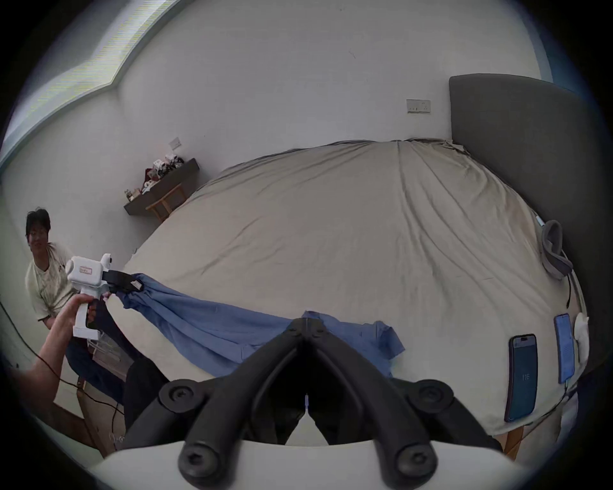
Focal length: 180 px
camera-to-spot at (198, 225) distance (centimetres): 75.0
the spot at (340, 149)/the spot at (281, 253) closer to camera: spot at (281, 253)
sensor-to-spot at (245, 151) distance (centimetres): 139.7
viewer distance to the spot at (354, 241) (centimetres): 43.4
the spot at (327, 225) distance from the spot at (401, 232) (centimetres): 20.3
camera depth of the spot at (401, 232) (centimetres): 41.4
